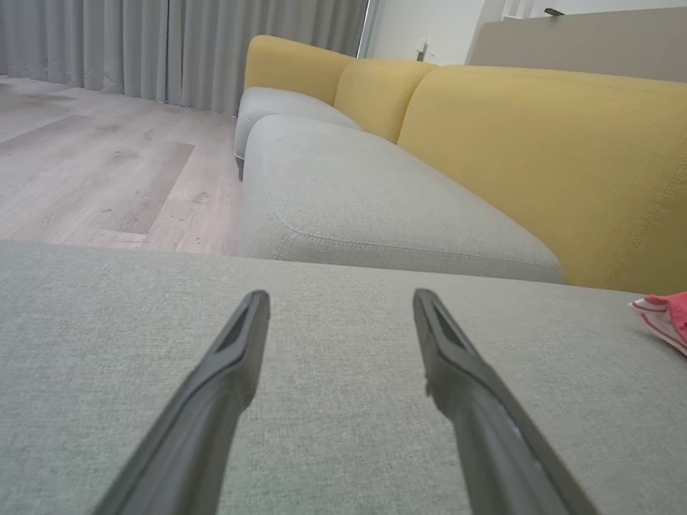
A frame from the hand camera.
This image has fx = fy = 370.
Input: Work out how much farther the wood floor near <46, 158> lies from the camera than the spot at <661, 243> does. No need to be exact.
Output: 80 centimeters
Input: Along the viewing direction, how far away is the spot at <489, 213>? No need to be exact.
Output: 75 centimeters
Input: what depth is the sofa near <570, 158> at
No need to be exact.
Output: 74 centimeters
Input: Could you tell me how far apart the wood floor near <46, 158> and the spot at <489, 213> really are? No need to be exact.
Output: 163 centimeters
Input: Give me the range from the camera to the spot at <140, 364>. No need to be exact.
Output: 18 centimeters
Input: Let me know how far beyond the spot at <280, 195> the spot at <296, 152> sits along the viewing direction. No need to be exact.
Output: 23 centimeters
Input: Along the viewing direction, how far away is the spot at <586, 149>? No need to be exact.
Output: 71 centimeters
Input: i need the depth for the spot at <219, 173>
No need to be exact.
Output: 173 centimeters
